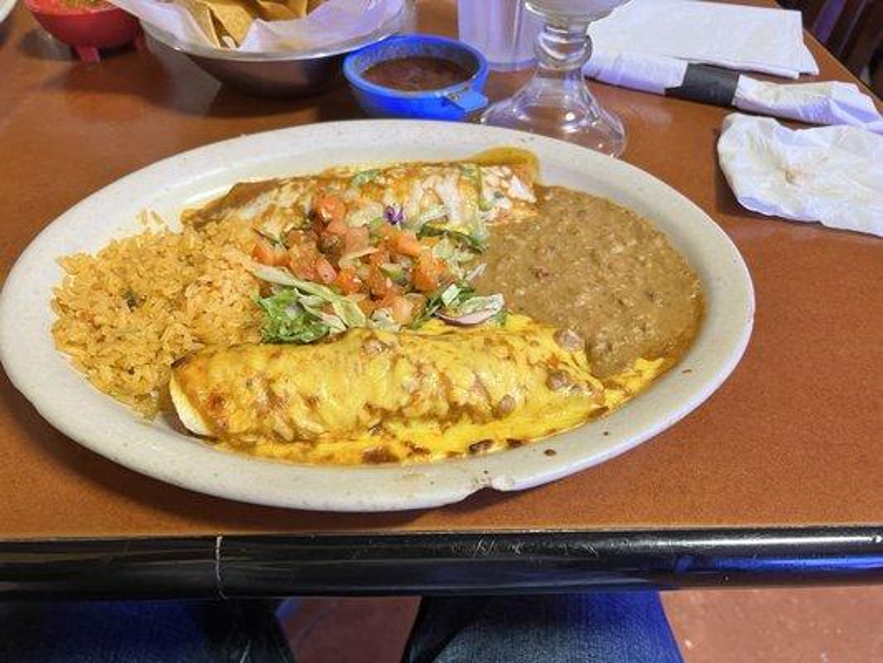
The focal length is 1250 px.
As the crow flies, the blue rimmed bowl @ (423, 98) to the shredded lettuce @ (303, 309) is 18.8 centimetres.
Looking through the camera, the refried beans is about 69.9 centimetres away.
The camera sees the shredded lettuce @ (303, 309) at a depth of 67.8 centimetres.
